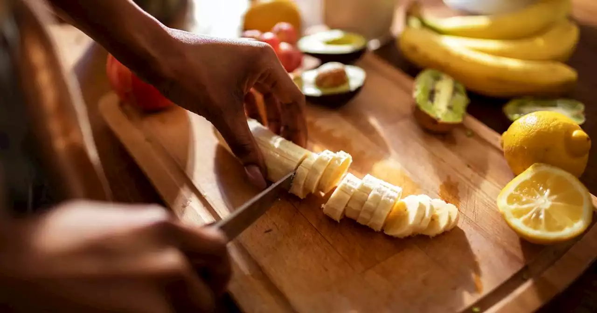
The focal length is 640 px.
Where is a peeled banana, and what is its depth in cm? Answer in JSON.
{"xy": [351, 189], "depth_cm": 45.5}
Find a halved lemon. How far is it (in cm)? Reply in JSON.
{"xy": [546, 205], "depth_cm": 42.9}
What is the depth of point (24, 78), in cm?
33.9
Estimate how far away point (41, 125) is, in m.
0.343
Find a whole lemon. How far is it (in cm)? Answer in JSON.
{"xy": [545, 143], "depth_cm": 45.0}
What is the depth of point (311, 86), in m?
0.570
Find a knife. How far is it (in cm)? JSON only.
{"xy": [253, 208], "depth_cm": 42.7}
